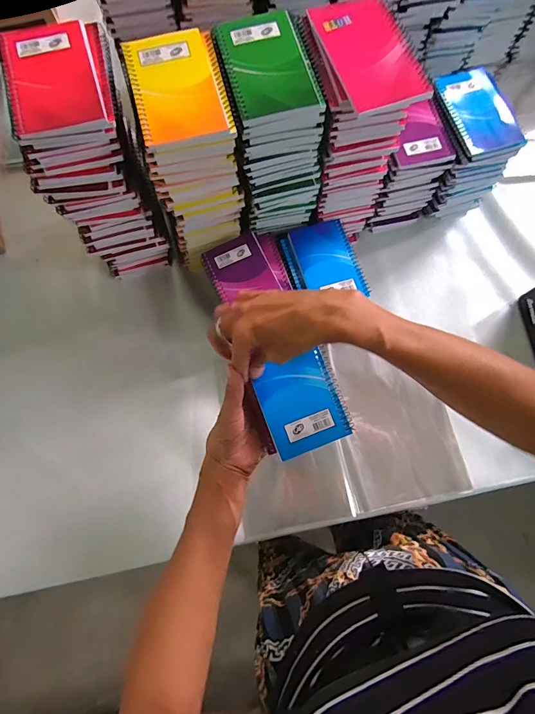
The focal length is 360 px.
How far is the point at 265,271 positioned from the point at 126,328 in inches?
9.78

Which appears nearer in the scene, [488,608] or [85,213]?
[488,608]

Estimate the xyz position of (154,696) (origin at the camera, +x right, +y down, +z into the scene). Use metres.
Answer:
(-0.086, 0.258, 0.275)

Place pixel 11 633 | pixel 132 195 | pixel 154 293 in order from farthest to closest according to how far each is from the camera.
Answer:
1. pixel 11 633
2. pixel 154 293
3. pixel 132 195

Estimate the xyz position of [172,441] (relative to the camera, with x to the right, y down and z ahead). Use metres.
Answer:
(-0.141, 0.126, 0.540)

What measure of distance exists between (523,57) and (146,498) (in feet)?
3.591

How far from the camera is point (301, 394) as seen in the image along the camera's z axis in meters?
0.383

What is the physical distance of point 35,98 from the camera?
35.1cm

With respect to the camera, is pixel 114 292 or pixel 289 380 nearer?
pixel 289 380

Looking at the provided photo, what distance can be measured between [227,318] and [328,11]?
356 millimetres

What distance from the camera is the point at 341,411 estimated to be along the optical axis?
1.251 feet

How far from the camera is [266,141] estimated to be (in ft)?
1.289

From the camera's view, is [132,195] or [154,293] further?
[154,293]

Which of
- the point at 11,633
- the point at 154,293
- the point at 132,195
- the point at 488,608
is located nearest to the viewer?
the point at 488,608

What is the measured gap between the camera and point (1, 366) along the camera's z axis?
0.566 metres

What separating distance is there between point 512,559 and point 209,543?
1.371 meters

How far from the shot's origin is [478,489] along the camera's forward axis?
20.32 inches

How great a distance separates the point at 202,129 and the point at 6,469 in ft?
1.674

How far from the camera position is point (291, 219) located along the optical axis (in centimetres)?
53.9

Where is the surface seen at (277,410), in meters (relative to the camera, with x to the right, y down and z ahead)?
(0.010, 0.056, 0.380)

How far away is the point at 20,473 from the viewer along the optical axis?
1.666ft

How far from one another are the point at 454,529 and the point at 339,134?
55.06 inches

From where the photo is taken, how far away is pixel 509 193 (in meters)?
0.650
